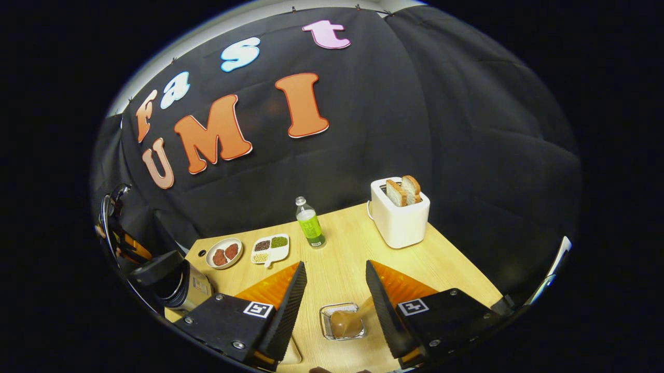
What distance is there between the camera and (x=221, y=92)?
45.0 cm

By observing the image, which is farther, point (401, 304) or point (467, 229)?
point (467, 229)

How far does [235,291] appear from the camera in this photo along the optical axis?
382 millimetres

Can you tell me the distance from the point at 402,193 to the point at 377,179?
376mm

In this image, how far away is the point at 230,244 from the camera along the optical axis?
622 millimetres

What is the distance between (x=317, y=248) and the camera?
0.53 m

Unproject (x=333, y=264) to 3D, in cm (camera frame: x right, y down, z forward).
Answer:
(0.0, 25.3, 45.6)

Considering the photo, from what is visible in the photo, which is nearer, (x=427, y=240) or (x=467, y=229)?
(x=427, y=240)

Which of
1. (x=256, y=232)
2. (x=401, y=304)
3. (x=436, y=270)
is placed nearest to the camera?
(x=401, y=304)

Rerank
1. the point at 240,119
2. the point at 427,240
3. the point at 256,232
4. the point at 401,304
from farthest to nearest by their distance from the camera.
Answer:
the point at 256,232 → the point at 240,119 → the point at 427,240 → the point at 401,304

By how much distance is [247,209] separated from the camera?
721mm

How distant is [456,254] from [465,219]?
36.7 cm

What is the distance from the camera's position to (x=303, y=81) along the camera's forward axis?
0.52 m

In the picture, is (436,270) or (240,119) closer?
(436,270)

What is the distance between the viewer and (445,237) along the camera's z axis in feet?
2.40

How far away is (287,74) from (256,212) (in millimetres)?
715

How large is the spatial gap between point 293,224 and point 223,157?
45.8cm

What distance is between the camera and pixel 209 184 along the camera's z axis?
2.046ft

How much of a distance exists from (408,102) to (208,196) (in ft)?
3.54

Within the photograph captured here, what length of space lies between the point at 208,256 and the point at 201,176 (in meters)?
0.42

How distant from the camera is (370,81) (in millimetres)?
558

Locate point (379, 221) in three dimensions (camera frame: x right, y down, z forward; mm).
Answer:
(150, 117, 520)

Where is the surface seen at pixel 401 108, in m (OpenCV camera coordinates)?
(0.307, -0.423, 0.624)
